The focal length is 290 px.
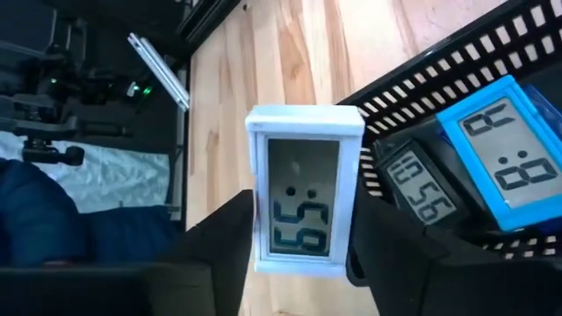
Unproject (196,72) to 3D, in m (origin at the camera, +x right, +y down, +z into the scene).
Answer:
(-0.152, -0.155, 0.519)

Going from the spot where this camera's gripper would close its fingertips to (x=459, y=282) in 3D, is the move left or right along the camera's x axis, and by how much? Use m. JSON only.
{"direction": "right", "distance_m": 0.021}

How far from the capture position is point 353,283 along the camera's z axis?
0.531ft

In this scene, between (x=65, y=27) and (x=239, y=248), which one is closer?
(x=239, y=248)

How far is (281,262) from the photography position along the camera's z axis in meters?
0.10

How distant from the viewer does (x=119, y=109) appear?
68.0 cm

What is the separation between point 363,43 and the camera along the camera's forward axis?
0.26m

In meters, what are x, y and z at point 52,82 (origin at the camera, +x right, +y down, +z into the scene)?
(-0.476, -0.158, 0.593)

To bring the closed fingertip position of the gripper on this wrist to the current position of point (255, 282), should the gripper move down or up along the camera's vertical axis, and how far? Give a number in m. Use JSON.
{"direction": "down", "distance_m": 0.117}

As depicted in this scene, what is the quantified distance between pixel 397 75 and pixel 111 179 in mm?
2861

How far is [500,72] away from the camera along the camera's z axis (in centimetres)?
16.8

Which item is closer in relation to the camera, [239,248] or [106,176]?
[239,248]

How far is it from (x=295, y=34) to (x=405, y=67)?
0.20 metres

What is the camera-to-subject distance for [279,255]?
0.351 ft

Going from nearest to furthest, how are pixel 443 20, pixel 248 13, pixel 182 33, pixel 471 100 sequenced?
pixel 471 100
pixel 443 20
pixel 248 13
pixel 182 33

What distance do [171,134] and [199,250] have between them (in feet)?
1.74

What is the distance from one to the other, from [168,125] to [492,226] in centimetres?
54.7

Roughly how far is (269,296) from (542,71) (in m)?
0.28

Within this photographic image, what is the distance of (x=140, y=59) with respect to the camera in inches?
20.38

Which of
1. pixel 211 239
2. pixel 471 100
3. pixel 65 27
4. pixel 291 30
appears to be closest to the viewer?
pixel 211 239

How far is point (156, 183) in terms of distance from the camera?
9.112 feet

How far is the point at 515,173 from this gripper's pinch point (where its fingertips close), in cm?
9.5

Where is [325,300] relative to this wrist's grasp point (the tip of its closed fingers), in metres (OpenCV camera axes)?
(0.028, 0.103, 0.133)

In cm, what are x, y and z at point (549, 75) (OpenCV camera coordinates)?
(14.7, -4.5, 15.5)

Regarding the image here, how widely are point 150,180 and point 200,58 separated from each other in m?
2.53

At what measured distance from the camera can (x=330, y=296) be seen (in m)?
0.24

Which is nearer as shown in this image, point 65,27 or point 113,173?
point 65,27
